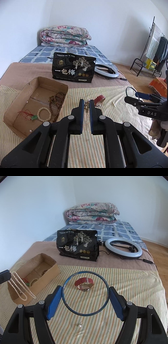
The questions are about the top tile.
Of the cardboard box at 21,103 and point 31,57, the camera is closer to the cardboard box at 21,103.
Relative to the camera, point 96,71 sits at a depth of 21.7 inches.
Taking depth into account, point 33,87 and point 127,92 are 21.2 inches apart.
